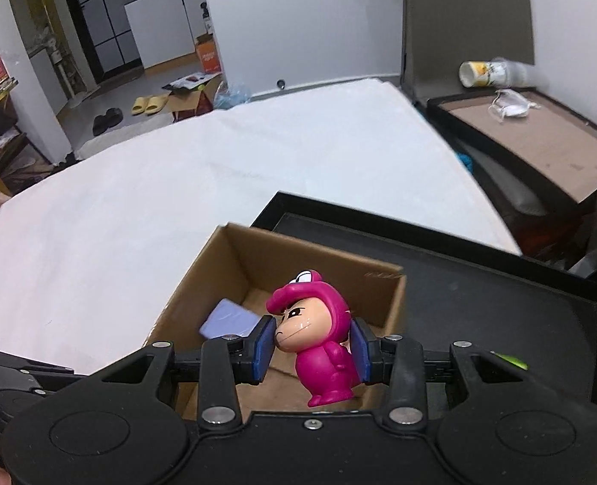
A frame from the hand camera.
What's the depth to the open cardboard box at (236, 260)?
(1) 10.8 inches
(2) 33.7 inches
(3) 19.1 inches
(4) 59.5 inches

1

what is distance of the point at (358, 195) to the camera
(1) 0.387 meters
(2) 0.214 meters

1

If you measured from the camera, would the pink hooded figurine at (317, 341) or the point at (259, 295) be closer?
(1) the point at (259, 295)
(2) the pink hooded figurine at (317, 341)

2

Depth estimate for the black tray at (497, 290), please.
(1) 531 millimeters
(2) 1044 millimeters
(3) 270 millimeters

3

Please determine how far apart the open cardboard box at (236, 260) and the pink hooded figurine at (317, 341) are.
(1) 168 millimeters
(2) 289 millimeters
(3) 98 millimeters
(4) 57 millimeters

1

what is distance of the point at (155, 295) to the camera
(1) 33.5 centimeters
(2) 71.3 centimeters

1

